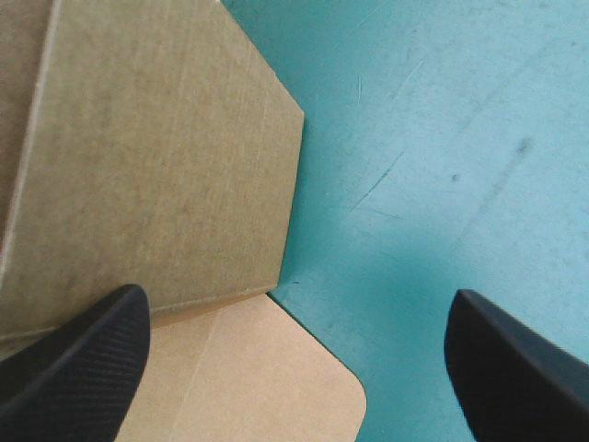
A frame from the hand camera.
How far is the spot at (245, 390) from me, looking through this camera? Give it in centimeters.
26.2 cm
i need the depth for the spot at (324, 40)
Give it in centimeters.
27.0 cm
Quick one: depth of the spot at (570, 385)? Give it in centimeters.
7.7 cm
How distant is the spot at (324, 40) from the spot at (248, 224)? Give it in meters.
0.132 m
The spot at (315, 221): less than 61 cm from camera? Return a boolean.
True
